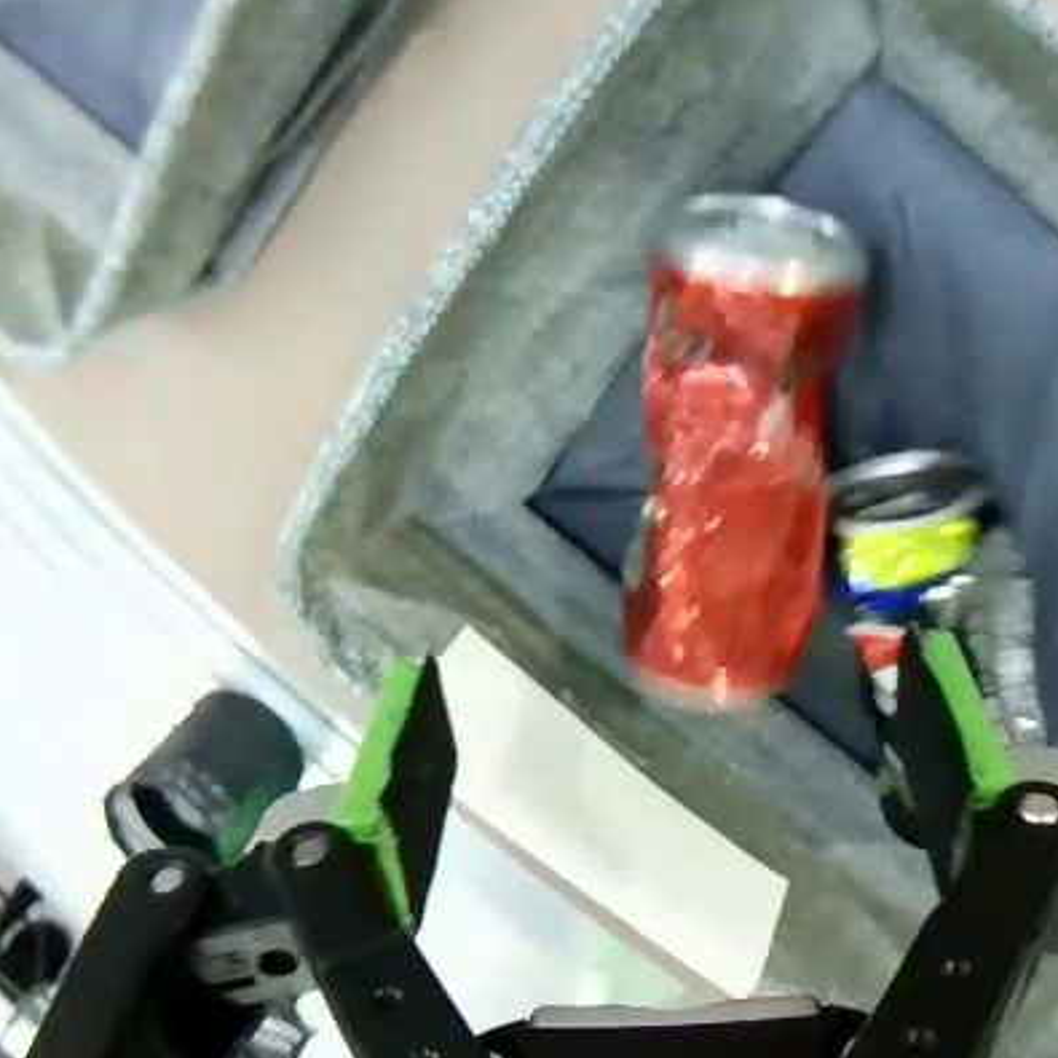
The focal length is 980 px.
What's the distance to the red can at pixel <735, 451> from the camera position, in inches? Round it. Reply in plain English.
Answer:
Relative to the camera, the red can at pixel <735, 451> sits at a depth of 9 in.
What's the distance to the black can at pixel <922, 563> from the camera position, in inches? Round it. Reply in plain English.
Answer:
Relative to the camera, the black can at pixel <922, 563> sits at a depth of 10 in.
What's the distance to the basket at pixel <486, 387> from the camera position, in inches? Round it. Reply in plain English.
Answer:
Relative to the camera, the basket at pixel <486, 387> sits at a depth of 11 in.
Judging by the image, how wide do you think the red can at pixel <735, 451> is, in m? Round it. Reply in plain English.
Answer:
The span of the red can at pixel <735, 451> from edge to edge is 0.04 m.
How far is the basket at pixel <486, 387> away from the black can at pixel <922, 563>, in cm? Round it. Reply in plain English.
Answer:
The actual distance between the basket at pixel <486, 387> and the black can at pixel <922, 563> is close to 13 cm.
